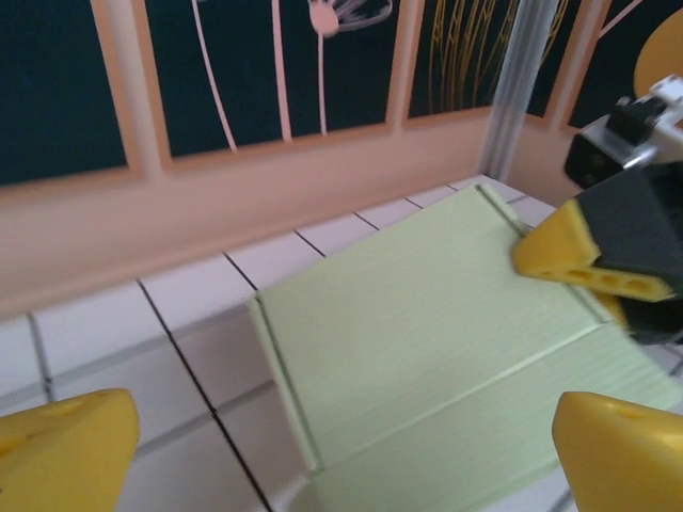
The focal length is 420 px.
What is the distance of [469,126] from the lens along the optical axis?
0.726 metres

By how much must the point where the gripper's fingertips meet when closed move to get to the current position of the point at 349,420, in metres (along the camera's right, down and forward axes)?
(0.003, 0.038, 0.094)

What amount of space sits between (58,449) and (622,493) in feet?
0.319

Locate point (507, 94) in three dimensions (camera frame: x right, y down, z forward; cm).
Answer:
(29.1, -28.4, 72.6)

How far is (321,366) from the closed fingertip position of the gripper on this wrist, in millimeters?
113

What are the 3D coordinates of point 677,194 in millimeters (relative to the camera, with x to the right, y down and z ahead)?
(157, -30, 195)

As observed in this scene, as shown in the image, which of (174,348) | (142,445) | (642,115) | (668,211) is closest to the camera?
(668,211)

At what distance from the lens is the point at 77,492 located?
0.246 feet

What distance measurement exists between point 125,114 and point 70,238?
138 millimetres

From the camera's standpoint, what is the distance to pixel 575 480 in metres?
0.087

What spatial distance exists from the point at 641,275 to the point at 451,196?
10.1cm

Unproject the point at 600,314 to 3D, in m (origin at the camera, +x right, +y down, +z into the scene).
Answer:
(0.117, 0.025, 0.188)

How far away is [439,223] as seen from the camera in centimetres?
23.4

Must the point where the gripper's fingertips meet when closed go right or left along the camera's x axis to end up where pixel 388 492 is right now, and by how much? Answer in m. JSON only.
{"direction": "right", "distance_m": 0.019}

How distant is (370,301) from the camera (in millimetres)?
218

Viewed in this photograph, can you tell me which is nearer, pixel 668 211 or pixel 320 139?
pixel 668 211

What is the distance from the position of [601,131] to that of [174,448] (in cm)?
35.1

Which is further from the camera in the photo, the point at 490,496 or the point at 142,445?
the point at 142,445

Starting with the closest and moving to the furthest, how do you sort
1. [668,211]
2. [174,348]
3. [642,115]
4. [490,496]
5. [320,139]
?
[490,496], [668,211], [642,115], [174,348], [320,139]

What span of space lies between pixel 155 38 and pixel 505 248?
366 millimetres

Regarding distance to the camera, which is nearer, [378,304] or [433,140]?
[378,304]

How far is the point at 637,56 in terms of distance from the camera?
0.586 meters

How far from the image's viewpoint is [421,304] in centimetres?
21.0

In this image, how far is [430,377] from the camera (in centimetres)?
19.0

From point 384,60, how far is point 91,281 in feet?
1.463

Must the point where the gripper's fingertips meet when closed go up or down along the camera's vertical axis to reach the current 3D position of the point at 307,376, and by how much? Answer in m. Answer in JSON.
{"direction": "down", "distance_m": 0.023}

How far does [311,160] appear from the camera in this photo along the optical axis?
56.0cm
